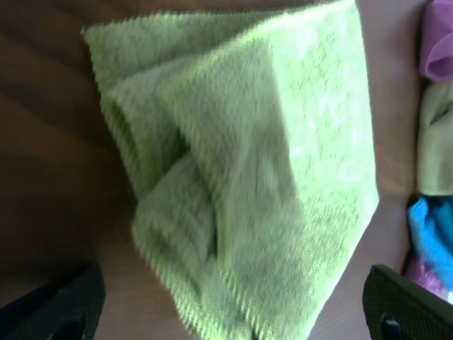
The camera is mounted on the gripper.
Prompt: In 3D, how far are the fingertips from the cloth at (233, 89)?
Response: ~58 millimeters

